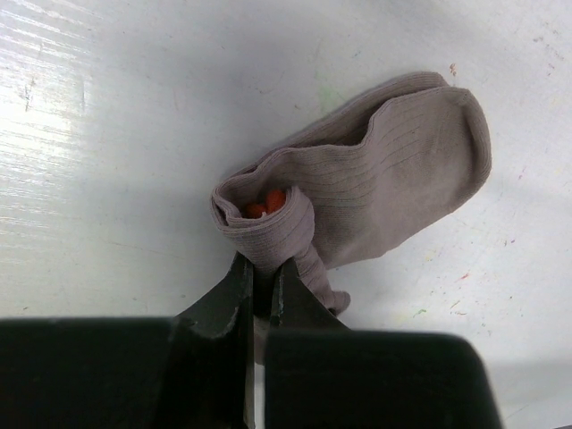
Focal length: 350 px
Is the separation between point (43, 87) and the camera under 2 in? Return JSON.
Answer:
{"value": false}
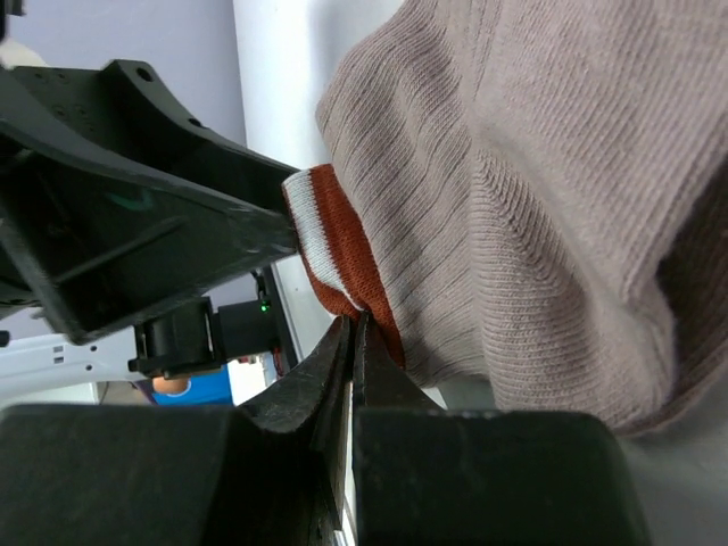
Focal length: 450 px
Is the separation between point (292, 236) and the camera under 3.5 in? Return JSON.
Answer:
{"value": false}
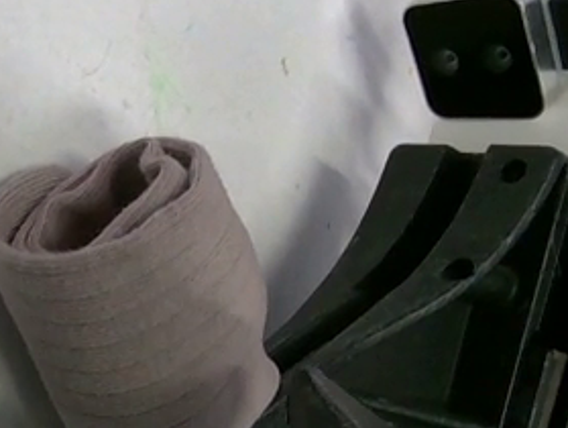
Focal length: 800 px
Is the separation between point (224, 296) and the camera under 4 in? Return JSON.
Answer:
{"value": false}
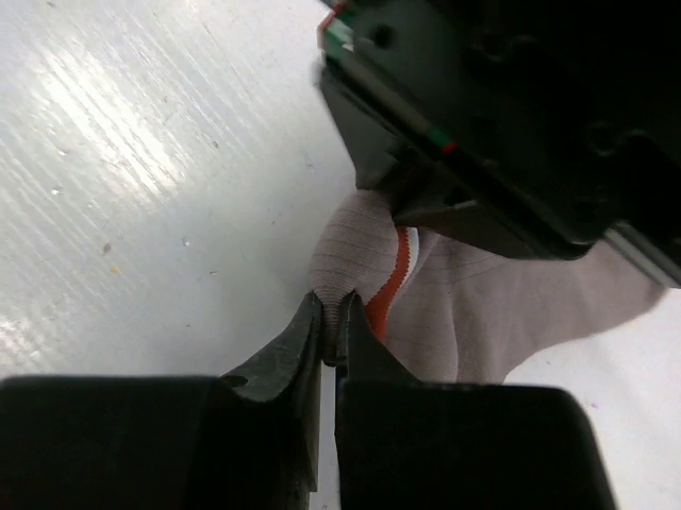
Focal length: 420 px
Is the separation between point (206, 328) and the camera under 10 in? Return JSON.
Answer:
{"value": true}
